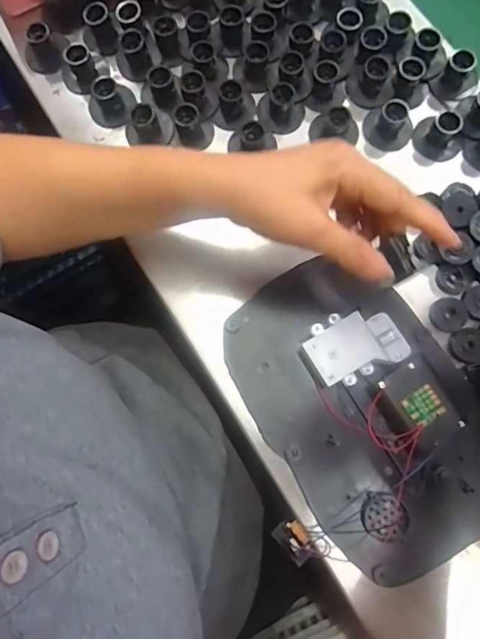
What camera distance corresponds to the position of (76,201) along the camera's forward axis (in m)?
0.305

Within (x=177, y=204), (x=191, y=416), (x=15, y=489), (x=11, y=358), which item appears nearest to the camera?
(x=15, y=489)

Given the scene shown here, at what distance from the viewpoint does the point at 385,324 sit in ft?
1.107

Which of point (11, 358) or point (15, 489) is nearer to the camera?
point (15, 489)

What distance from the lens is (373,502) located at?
336mm

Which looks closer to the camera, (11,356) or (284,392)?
(11,356)

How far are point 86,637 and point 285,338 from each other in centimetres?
22.2

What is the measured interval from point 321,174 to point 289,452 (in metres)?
0.199

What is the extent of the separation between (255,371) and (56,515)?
16.9 cm

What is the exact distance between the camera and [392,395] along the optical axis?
336 mm

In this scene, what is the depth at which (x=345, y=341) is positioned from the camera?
337mm

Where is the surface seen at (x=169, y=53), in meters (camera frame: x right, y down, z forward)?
(-0.063, -0.241, 0.415)

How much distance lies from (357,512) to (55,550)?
0.203 meters

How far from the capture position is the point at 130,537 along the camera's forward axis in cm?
26.3

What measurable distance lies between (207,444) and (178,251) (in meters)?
0.177

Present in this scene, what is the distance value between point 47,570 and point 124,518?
46 mm

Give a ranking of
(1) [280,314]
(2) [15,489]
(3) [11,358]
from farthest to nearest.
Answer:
(1) [280,314], (3) [11,358], (2) [15,489]

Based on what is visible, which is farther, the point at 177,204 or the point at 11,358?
the point at 177,204

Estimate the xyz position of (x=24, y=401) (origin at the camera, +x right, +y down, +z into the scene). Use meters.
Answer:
(-0.114, 0.043, 0.248)

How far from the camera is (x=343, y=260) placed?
10.73 inches

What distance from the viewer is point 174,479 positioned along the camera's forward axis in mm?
387

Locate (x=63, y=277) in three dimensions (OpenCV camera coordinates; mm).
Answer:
(-261, -62, 687)

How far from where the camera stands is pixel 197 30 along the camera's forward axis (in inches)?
15.47
